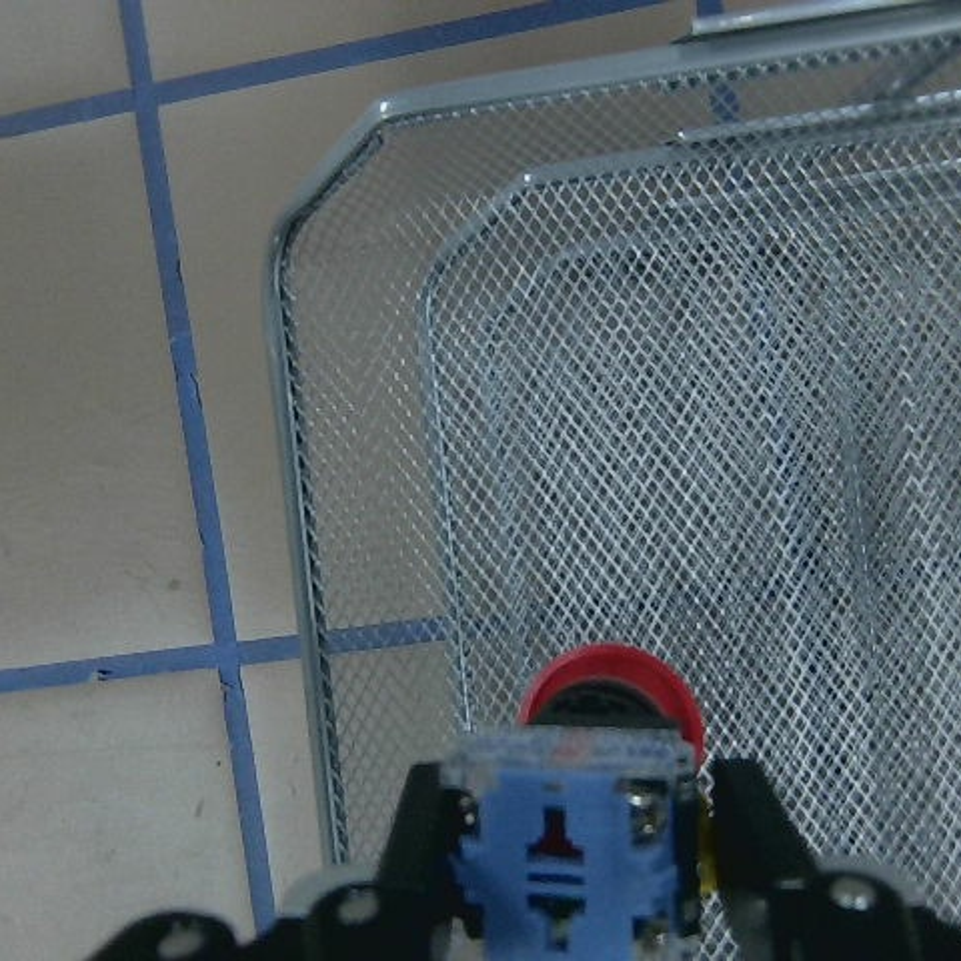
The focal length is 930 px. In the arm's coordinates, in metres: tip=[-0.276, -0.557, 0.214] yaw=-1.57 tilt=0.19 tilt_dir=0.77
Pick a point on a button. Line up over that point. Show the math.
Button: at (609, 693)
Where the gripper would land: (582, 822)
Error right in the picture ≈ 0.004 m
Error up in the picture ≈ 0.016 m
Picture right, in the arm's axes = (cos(yaw), sin(yaw)) = (cos(-1.57), sin(-1.57)) = (0.001, -1.000)
Picture up, in the arm's axes = (-sin(yaw), cos(yaw)) = (1.000, 0.001)
Move = error right × picture right + error up × picture up = 0.004 × (0.001, -1.000) + 0.016 × (1.000, 0.001) = (0.016, -0.004) m
Target = tip + move = (-0.276, -0.557) + (0.016, -0.004) = (-0.260, -0.561) m
Length of the move = √(0.016² + (-0.004)²) = 0.016 m
Lined up to begin with (within 0.02 m)? 0.016 < 0.02, so yes
